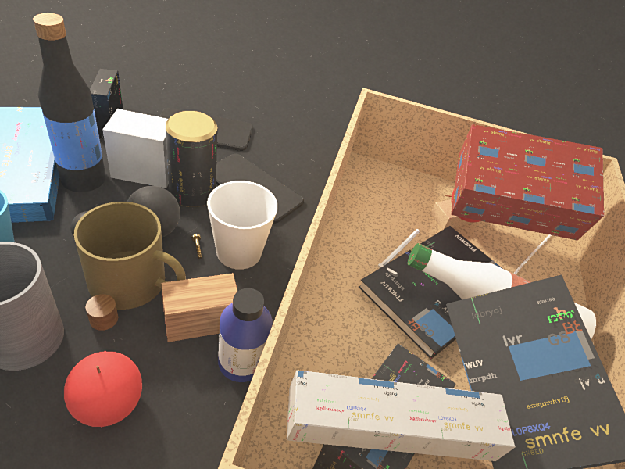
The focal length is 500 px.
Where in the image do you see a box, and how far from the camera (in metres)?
[137, 148], 0.684 metres

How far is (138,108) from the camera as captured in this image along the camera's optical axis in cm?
85.5

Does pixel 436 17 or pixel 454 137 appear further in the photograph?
pixel 436 17

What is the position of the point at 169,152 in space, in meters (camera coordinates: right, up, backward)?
(-0.186, 0.107, -0.652)

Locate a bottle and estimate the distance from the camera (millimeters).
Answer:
(68,110), 607 millimeters

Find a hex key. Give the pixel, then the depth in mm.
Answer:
(397,252), 679 mm

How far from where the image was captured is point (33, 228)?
64.3 centimetres

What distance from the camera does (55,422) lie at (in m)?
0.485

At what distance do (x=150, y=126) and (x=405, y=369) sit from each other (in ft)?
1.526

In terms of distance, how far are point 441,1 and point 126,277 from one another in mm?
1284

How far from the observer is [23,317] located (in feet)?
1.527

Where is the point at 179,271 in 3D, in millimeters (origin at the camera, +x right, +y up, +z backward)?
(-148, -41, -554)

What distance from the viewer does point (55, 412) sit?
0.491 m

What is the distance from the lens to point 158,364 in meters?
0.542

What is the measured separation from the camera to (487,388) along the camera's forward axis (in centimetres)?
48.2

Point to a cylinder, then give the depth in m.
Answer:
(101, 312), 0.545 m

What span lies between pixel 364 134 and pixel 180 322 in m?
0.452

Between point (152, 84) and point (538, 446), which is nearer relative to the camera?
point (538, 446)

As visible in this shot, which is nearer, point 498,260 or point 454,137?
point 498,260

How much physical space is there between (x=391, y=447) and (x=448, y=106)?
2.558 feet

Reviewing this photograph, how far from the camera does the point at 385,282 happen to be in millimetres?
644
